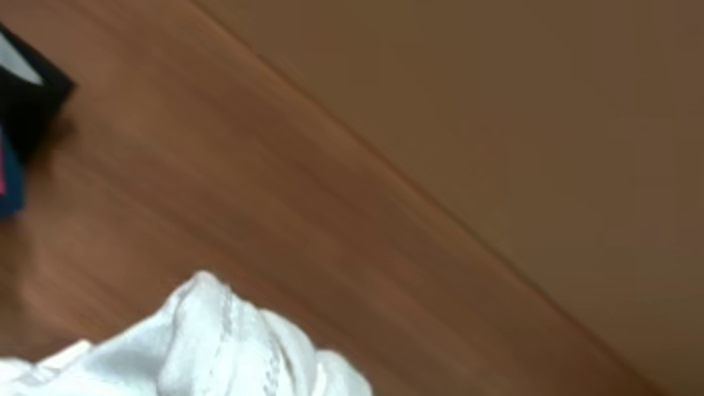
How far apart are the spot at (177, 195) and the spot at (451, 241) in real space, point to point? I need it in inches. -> Around 13.6 inches, point to point.
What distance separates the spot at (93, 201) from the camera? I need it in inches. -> 20.6 inches.
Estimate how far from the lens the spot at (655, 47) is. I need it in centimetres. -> Depth: 57.6 centimetres.
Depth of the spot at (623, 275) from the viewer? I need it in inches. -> 31.1 inches from the camera.
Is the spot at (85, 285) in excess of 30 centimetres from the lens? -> Yes
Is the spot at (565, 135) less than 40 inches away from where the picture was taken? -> Yes
